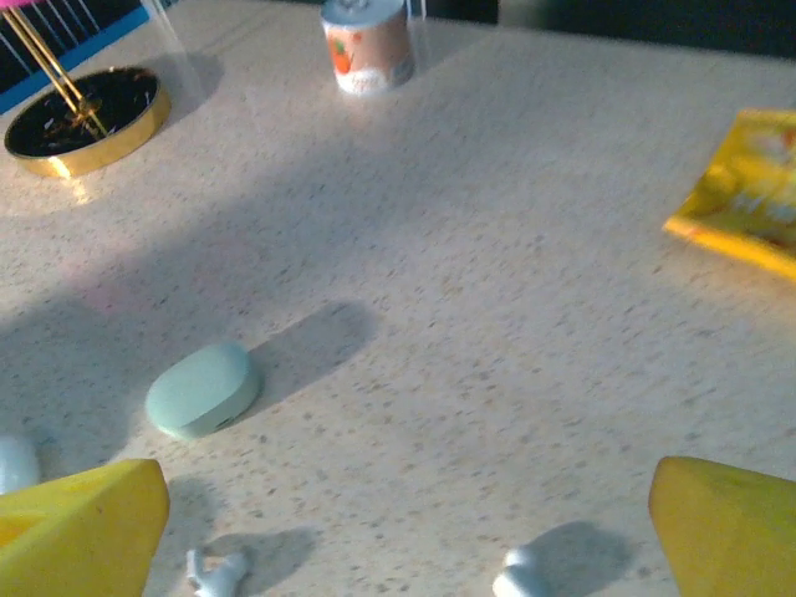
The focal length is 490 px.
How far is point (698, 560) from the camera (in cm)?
8.0
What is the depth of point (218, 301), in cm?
32.5
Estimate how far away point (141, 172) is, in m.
0.43
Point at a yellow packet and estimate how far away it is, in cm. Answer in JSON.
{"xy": [739, 210], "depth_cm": 28.5}
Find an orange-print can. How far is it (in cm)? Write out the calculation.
Pixel: (366, 31)
Opposite edges: (329, 50), (408, 38)
Apparent span = √((408 − 329)² + (50 − 38)²) = 80 px
Real span ≈ 7.0 cm
Distance = focal length × real span / apparent span = 490 × 7.0 / 80 = 42.9 cm
